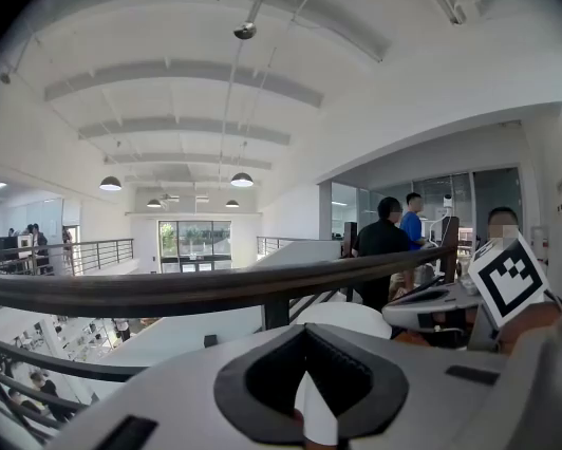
Pixel column 222, row 148 vs pixel column 157, row 220, which is nearer the lens?
Options: pixel column 157, row 220 | pixel column 222, row 148
pixel column 222, row 148
What depth does the camera see pixel column 321, row 106 at?
Options: 4.88 meters | 2.95 meters
2.95 meters
Identify whichever of pixel column 321, row 216 and pixel column 378, row 145 lies farther from the camera.
Options: pixel column 321, row 216 | pixel column 378, row 145
pixel column 321, row 216
Quick one: depth of pixel column 351, row 272?
Options: 0.04 meters | 0.40 meters | 0.19 meters | 0.09 meters
0.40 meters
What's the 3D distance pixel column 351, row 272 to pixel column 378, row 145?
Options: 1.38 meters | 2.09 meters
2.09 meters
